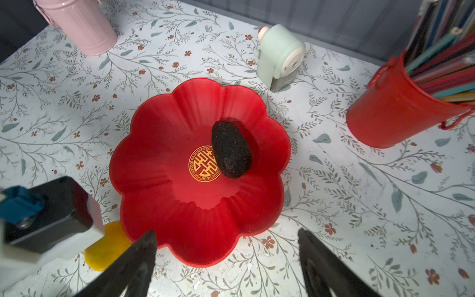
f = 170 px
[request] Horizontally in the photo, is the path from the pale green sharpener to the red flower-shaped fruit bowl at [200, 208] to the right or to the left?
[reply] Left.
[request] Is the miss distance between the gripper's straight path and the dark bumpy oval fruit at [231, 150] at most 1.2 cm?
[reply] No.
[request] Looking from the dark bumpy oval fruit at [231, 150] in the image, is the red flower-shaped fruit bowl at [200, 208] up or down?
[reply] Down.
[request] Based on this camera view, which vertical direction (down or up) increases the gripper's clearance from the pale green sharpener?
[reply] Down.
